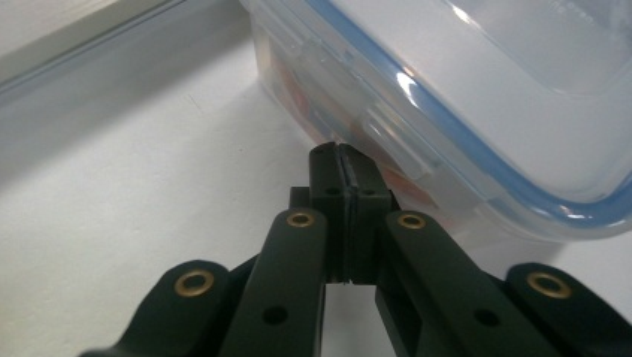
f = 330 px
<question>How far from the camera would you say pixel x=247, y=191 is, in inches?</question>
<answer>4.9 inches</answer>
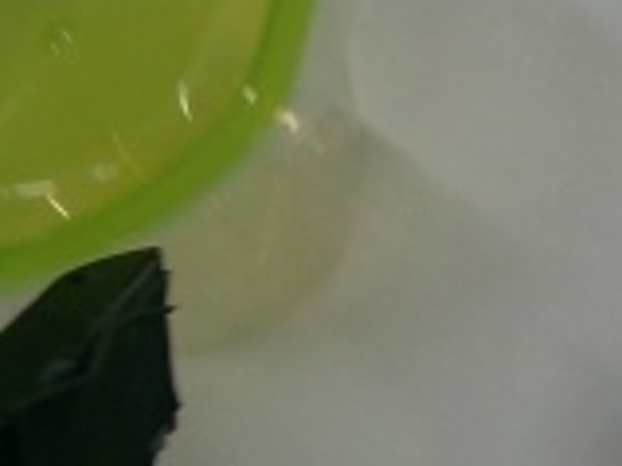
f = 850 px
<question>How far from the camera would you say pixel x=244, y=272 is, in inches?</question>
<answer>7.5 inches</answer>
